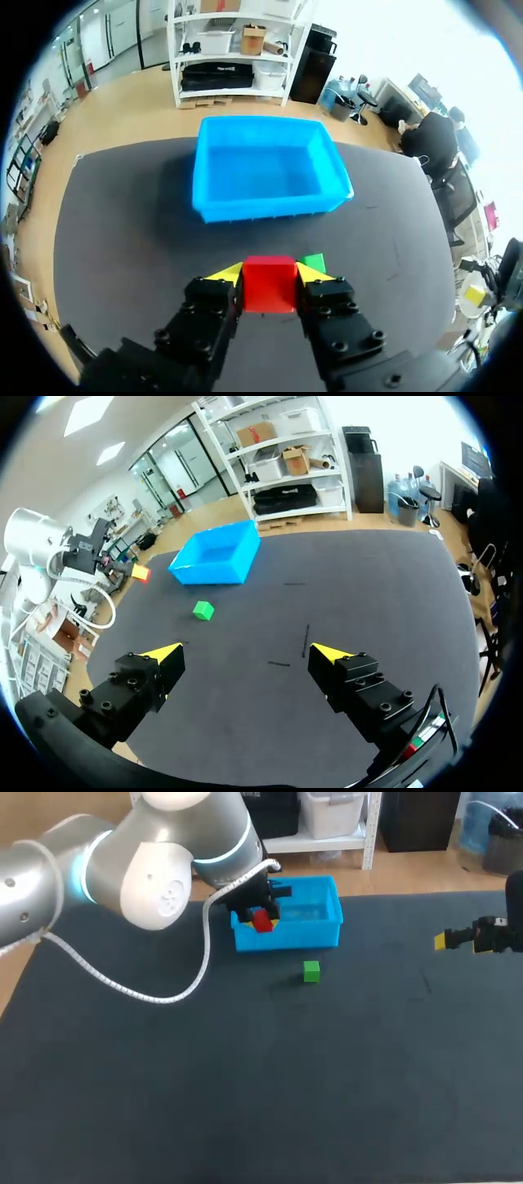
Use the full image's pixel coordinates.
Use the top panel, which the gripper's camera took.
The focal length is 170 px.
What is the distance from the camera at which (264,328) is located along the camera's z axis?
19.5 cm

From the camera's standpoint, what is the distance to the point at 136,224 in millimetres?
223

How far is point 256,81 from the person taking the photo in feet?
4.68

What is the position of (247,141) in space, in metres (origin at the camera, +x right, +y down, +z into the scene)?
(-0.042, -0.111, 0.314)

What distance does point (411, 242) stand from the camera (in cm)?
31.0

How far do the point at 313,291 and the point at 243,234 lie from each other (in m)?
0.19

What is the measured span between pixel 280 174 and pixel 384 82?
2602 millimetres

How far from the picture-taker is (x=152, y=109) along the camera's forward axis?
51.06 inches

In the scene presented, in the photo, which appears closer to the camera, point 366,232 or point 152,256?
point 152,256

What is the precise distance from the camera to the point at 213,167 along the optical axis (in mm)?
289

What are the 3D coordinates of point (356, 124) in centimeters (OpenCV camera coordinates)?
(105.4, -91.8, 176.3)

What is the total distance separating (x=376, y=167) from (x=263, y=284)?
442mm

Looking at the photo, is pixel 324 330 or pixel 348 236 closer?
pixel 324 330

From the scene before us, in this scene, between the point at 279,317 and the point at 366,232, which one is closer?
the point at 279,317

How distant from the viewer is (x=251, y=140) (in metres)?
0.32

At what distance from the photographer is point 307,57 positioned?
121.9cm

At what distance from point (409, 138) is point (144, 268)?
6.246ft
